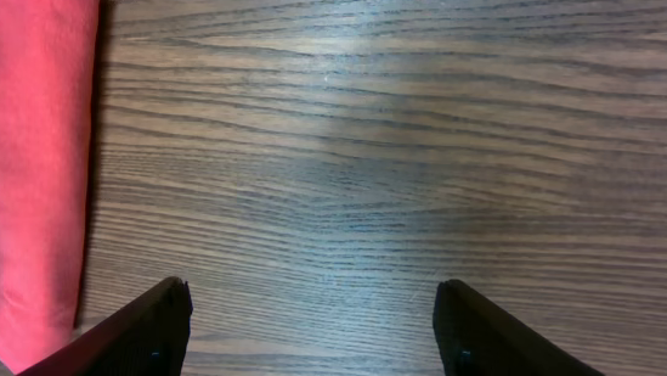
From the wrist camera view, how far is the fabric @ (11,17) from the fingertips?
The gap is 0.176 metres.
